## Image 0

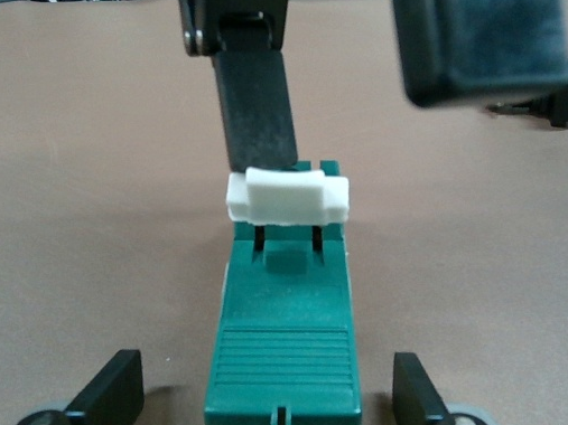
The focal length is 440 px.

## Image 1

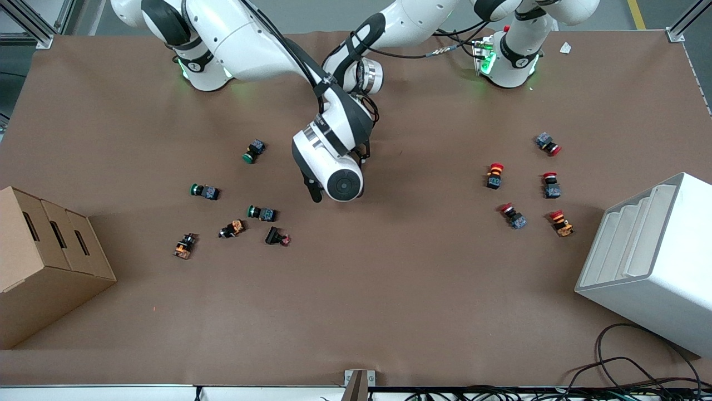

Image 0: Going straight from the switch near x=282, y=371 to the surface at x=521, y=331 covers 10.4 cm.
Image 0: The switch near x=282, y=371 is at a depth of 12.5 cm.
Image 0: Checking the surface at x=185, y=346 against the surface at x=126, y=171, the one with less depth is the surface at x=185, y=346.
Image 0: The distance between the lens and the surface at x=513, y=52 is 8.7 cm.
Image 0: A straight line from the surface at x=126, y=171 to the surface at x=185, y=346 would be 13.8 cm long.
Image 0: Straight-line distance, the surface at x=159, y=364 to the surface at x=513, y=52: 14.9 cm.
